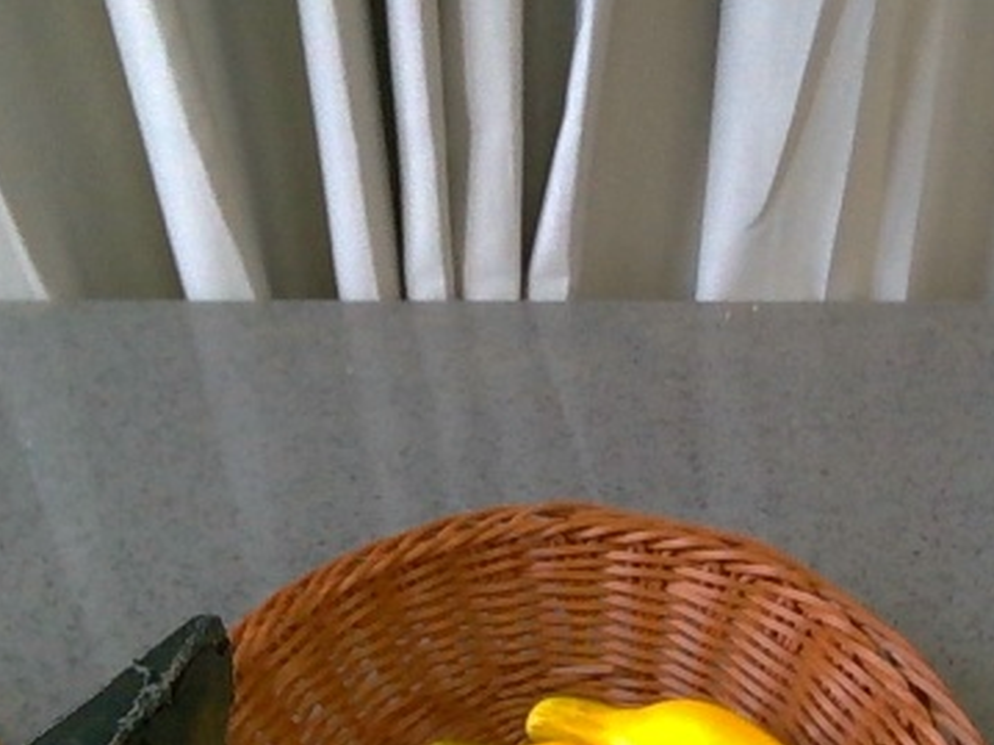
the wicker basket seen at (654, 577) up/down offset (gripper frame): 16.6 cm down
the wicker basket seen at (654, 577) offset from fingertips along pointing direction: 21.7 cm
